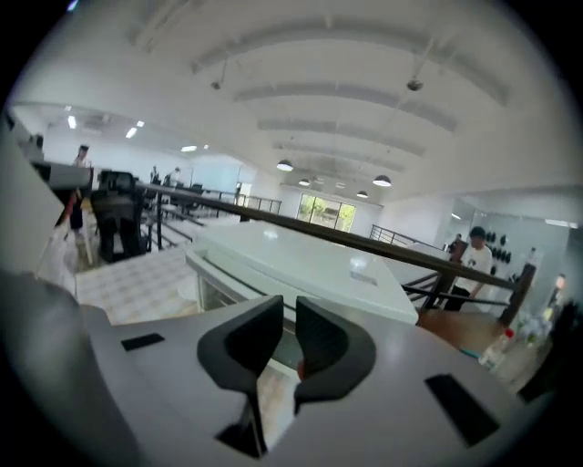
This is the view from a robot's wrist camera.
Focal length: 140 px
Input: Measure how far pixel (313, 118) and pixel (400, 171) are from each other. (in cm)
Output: 376 centimeters
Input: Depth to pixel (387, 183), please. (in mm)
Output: 3250 millimeters
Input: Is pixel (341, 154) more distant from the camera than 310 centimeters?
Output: Yes
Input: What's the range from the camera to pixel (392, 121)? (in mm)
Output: 2362 millimeters
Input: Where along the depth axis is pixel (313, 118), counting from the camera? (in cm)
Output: 328 centimeters
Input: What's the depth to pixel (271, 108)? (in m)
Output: 3.15 meters
